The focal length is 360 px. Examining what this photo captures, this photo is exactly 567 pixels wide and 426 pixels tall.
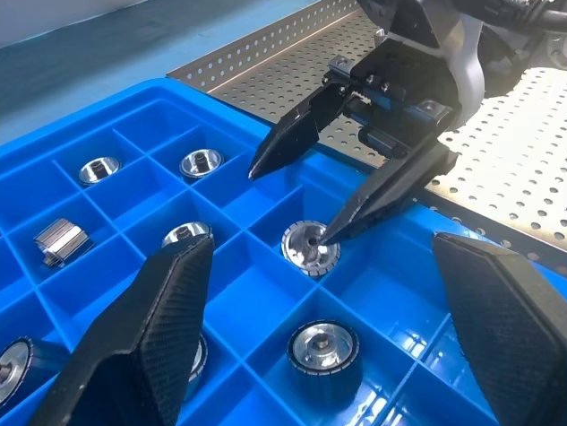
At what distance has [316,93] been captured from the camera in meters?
0.197

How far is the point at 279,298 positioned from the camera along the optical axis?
206mm

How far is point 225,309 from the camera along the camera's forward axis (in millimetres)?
205

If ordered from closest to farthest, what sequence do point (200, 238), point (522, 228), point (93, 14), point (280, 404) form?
point (200, 238), point (280, 404), point (522, 228), point (93, 14)

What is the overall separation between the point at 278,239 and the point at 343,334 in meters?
0.081

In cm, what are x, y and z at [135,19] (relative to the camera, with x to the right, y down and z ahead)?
(-24.8, -32.6, 58.5)

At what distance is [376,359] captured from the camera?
16.9cm

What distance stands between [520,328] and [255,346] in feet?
0.383

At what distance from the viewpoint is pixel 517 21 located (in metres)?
0.115

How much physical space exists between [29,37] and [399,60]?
0.611 meters

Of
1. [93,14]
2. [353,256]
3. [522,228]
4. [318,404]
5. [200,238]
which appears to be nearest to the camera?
[200,238]

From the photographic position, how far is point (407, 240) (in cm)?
18.4

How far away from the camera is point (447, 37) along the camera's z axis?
0.145 metres

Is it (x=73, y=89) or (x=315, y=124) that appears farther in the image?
(x=73, y=89)

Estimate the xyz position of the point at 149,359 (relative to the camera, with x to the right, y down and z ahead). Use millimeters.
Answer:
(-24, 26, 62)

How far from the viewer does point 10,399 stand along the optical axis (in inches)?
6.16

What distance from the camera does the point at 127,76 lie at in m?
0.451

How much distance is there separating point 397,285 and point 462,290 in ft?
0.406

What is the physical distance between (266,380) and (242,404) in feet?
0.052

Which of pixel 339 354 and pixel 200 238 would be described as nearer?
pixel 200 238

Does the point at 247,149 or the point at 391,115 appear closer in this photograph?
the point at 391,115

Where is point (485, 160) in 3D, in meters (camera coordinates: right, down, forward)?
(0.178, -0.046, 0.305)

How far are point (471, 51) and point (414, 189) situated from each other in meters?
0.066
